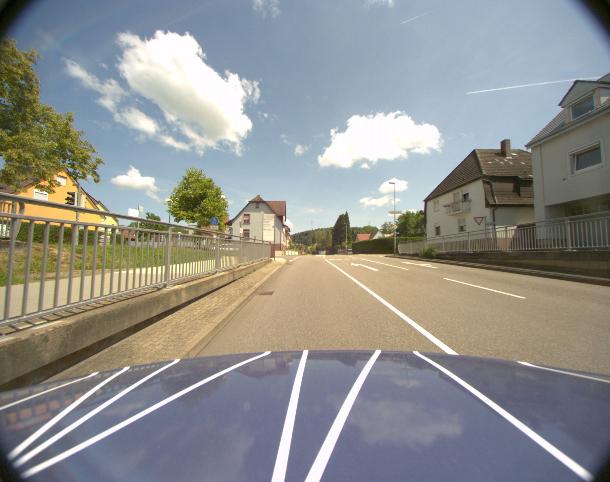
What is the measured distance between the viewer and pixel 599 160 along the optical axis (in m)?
11.6

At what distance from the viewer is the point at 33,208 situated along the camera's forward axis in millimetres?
22296

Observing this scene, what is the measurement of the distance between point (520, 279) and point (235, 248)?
37.7 ft

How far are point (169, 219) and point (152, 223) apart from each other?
134ft

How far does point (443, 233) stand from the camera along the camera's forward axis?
23.9 meters

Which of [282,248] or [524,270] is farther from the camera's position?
[282,248]

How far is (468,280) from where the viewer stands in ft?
28.9

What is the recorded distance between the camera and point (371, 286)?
8.11 m

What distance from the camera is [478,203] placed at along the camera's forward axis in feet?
63.6

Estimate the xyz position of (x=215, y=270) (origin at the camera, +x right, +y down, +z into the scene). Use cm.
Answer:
(-276, 83, 653)

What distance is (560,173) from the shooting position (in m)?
13.4

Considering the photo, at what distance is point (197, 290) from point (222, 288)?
157 cm

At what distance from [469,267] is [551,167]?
9.41m

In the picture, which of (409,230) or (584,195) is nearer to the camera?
(584,195)

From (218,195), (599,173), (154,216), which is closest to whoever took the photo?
(599,173)

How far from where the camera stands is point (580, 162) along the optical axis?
12.7 meters

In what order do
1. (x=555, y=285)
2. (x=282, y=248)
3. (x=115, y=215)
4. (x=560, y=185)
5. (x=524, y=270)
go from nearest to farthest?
(x=555, y=285) < (x=524, y=270) < (x=560, y=185) < (x=282, y=248) < (x=115, y=215)

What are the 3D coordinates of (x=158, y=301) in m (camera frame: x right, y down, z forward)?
(-2.70, 1.06, 3.92)

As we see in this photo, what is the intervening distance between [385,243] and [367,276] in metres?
29.2

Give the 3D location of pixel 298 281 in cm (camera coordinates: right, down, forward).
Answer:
(-35, 166, 936)

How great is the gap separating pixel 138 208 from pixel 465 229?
1161 inches

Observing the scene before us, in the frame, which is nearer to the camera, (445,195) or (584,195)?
(584,195)

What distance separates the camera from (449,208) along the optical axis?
2245 cm
